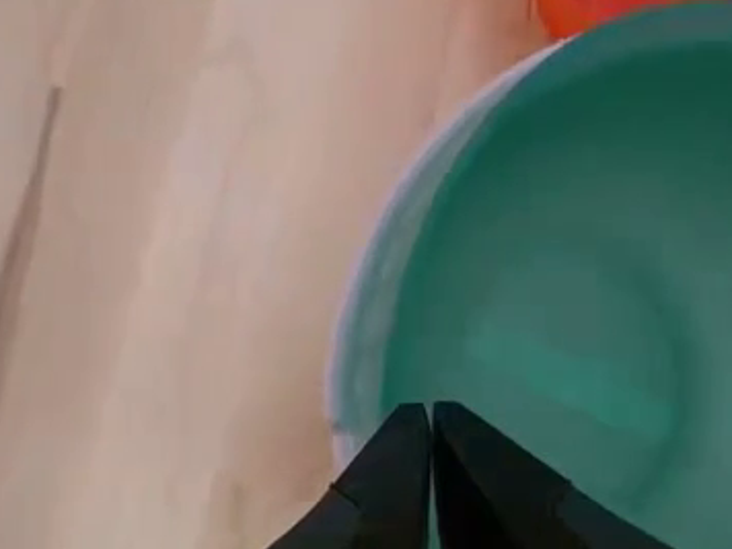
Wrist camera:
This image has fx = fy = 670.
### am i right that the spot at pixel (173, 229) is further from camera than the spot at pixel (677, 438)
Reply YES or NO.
YES.

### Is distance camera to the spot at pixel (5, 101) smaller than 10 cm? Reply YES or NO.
NO.

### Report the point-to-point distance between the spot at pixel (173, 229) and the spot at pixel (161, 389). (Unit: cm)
5.7 cm.

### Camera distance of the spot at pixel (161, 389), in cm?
23.1 cm.

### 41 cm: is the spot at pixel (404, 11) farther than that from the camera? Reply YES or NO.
NO.

